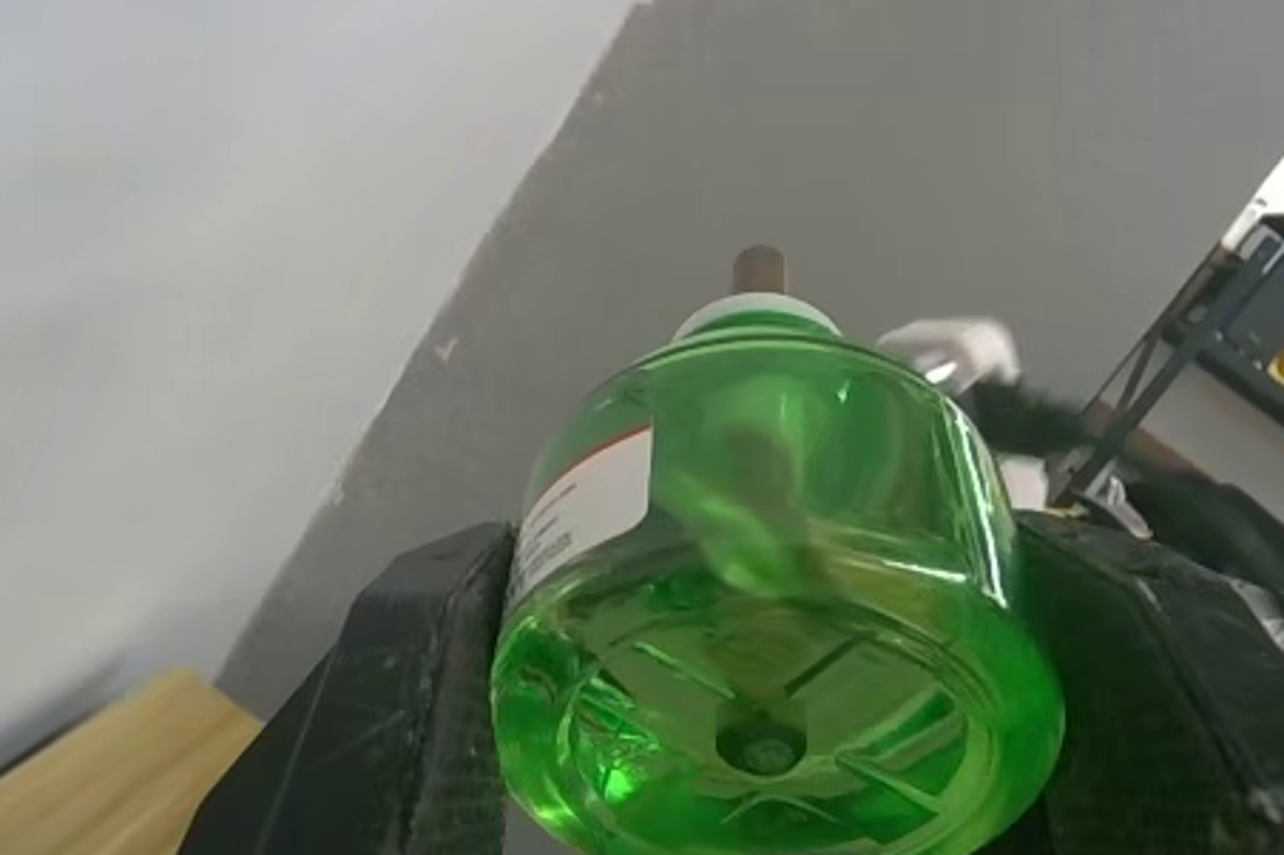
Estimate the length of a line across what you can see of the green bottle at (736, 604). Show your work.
Real size ≈ 4.9 cm
Opposite edges: (549, 448), (1005, 829)
Apparent size = sqrt((1005 - 549)^2 + (829 - 448)^2) = 594 px
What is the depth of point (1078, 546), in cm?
8.4
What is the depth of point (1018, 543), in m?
0.089
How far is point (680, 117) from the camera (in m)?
0.679
